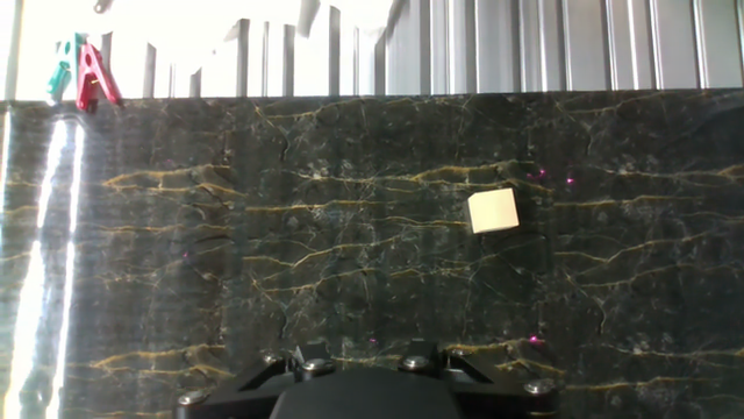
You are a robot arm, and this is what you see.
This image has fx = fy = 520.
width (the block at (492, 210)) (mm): 40
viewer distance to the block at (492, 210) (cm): 42
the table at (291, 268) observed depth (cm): 43
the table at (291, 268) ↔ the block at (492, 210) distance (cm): 17
